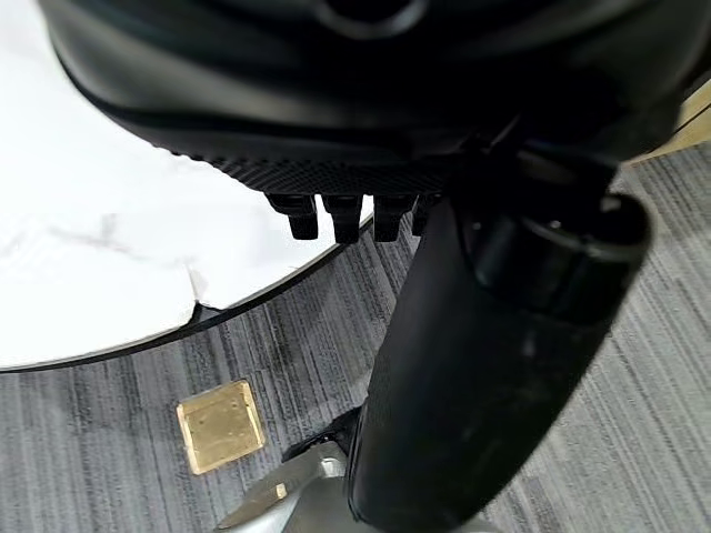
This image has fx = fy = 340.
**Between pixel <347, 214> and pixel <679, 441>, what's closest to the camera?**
Pixel <347, 214>

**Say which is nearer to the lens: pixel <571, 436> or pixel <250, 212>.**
Pixel <250, 212>

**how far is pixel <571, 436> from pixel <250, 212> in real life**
Approx. 26.5 in

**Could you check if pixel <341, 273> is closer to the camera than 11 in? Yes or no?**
No

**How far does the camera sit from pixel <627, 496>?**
Approx. 23.7 in

